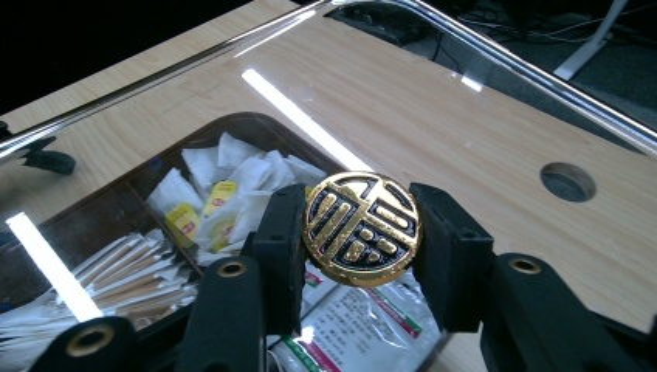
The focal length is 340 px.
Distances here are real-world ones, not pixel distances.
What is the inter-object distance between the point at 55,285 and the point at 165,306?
0.098 m

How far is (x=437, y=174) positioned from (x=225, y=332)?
0.315 m

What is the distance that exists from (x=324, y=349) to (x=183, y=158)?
0.194 metres

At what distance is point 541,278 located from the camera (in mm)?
63

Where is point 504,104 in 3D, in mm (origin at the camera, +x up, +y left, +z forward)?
(97, -210, 399)

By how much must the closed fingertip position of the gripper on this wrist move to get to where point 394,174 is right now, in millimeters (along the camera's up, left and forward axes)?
(18, -58, 227)

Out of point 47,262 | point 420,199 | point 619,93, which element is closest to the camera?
point 420,199

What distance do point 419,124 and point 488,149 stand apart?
78 millimetres

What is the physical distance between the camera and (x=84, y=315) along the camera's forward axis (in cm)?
21.7

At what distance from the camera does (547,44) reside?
158.7cm

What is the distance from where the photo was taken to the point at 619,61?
1.486 m

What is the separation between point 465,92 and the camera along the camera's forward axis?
415mm

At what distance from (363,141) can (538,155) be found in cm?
18.2

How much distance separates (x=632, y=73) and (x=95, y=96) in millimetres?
1921

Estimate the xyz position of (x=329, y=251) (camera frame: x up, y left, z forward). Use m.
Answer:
(-0.016, 0.000, 0.084)

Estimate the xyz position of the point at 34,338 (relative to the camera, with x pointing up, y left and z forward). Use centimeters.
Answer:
(-9.4, 18.1, 20.7)

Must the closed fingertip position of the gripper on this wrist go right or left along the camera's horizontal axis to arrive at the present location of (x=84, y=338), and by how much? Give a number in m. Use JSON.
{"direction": "left", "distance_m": 0.047}

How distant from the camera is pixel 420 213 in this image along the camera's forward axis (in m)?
0.088

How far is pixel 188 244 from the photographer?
0.853 ft

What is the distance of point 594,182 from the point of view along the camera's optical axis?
1.071 feet

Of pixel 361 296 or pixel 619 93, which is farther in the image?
pixel 619 93

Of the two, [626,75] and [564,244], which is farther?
[626,75]

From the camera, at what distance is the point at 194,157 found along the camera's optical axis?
0.292 m

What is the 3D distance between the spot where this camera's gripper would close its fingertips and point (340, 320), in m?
0.119

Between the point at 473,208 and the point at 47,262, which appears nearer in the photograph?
the point at 47,262

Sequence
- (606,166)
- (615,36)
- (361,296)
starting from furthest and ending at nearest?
(615,36)
(606,166)
(361,296)

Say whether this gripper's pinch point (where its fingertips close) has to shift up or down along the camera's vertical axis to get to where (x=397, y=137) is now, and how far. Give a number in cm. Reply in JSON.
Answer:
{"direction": "up", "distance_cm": 6.0}
